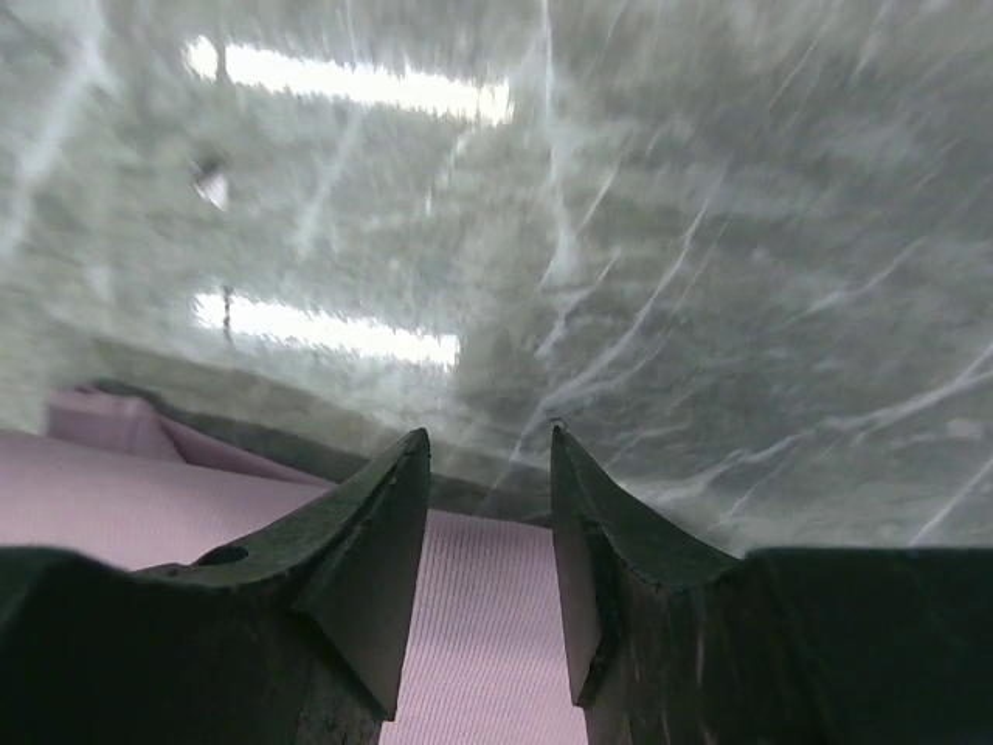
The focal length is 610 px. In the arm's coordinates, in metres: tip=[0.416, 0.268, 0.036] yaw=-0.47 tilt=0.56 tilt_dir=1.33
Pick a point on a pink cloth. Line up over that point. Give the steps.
Pink cloth: pixel (126, 488)
Where the gripper would land: (501, 410)
Gap right in the image: about -0.086 m
Gap up in the image: about -0.009 m
Image right, in the arm's axes = (cos(yaw), sin(yaw)) = (cos(-0.47), sin(-0.47)) = (0.892, -0.453)
Image up, in the arm's axes = (-sin(yaw), cos(yaw)) = (0.453, 0.892)
Move = gap right * image right + gap up * image up = -0.086 * (0.892, -0.453) + (-0.009) * (0.453, 0.892) = (-0.081, 0.031) m
Goal = tip + move = (0.416, 0.268) + (-0.081, 0.031) = (0.335, 0.299) m
Distance to move = sqrt((-0.081)^2 + 0.031^2) = 0.087 m
Lined up before the move (within 0.02 m)? 0.087 >= 0.02, so no
